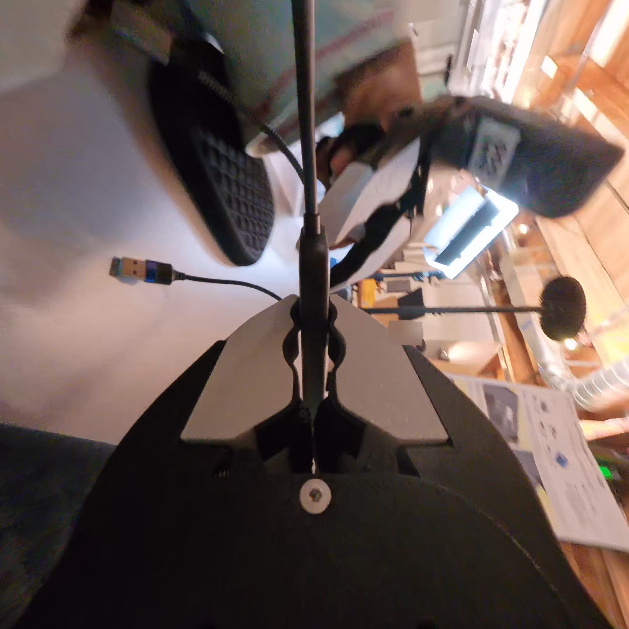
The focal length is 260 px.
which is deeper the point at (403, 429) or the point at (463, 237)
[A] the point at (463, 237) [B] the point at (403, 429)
[A]
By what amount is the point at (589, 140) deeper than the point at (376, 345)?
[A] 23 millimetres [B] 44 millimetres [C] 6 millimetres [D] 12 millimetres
[B]
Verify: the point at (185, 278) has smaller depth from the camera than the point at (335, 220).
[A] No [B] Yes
[A]
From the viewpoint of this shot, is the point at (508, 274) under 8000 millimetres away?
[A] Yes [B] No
[A]
